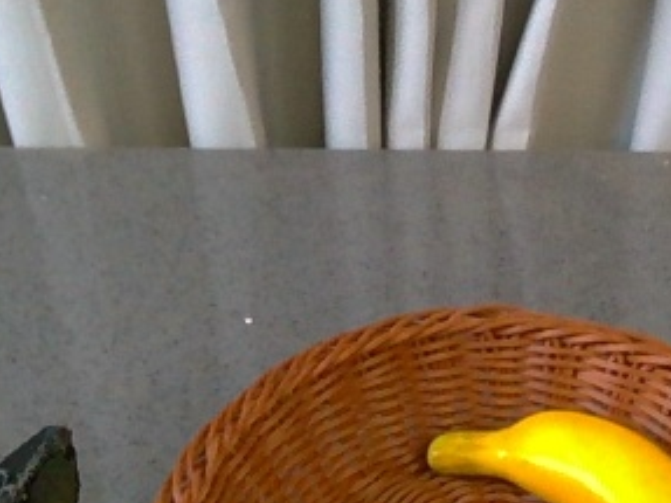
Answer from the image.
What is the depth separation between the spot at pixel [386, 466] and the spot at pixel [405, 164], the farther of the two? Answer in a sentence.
Along the viewing axis, the spot at pixel [405, 164] lies beyond the spot at pixel [386, 466] by 0.28 m.
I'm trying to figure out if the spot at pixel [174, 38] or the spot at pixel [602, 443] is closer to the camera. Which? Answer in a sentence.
Checking the spot at pixel [174, 38] against the spot at pixel [602, 443], the one with less depth is the spot at pixel [602, 443].
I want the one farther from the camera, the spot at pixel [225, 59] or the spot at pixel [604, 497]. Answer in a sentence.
For the spot at pixel [225, 59] versus the spot at pixel [604, 497], the deeper object is the spot at pixel [225, 59].
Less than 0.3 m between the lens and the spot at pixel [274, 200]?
No
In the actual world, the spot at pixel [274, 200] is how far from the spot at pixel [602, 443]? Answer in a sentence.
Taking depth into account, the spot at pixel [274, 200] and the spot at pixel [602, 443] are 0.33 m apart.
